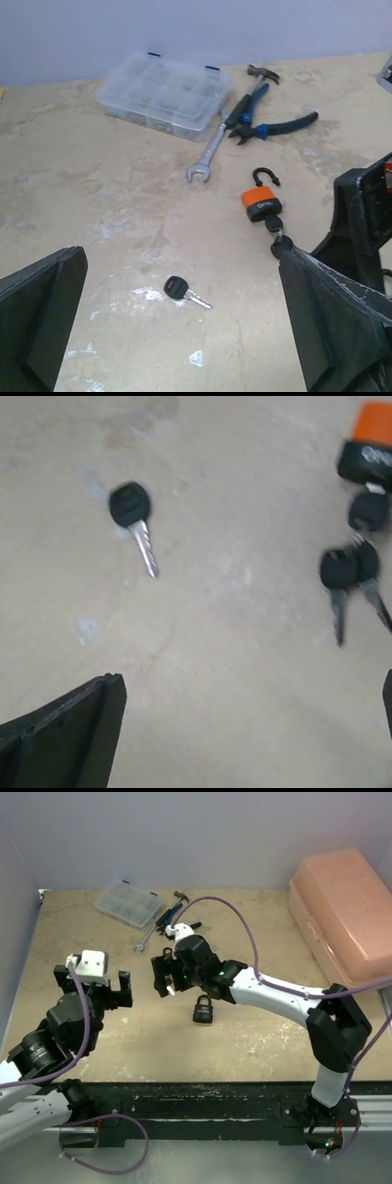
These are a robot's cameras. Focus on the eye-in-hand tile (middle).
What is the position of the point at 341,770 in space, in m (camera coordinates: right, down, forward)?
(0.079, 0.098, 0.251)

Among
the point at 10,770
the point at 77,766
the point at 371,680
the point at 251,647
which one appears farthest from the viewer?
the point at 251,647

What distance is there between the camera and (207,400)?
0.304 meters

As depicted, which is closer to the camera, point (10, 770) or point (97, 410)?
point (10, 770)

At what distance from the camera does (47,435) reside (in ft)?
1.134

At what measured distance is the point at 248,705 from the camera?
0.899 ft

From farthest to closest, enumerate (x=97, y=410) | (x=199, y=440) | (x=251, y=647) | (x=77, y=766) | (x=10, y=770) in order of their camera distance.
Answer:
(x=97, y=410) → (x=199, y=440) → (x=251, y=647) → (x=77, y=766) → (x=10, y=770)

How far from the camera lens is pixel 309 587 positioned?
268mm

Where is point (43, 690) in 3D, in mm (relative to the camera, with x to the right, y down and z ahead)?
(-98, 64, 326)

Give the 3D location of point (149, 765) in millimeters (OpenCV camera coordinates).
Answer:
(-27, 104, 293)

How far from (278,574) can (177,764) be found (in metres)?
0.127

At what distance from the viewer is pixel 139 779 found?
29.5cm

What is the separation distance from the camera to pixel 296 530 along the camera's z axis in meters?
0.274

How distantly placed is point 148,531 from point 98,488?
0.160ft

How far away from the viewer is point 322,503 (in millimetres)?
270

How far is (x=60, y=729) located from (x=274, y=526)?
0.662 ft

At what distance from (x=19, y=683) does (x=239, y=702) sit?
0.500ft

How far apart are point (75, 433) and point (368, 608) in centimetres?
22.8

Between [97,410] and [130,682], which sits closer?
[130,682]

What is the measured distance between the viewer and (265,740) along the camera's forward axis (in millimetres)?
269

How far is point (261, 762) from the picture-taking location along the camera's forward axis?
0.268 metres

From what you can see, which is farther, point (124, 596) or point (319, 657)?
point (124, 596)

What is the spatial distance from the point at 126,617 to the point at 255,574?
8.7cm
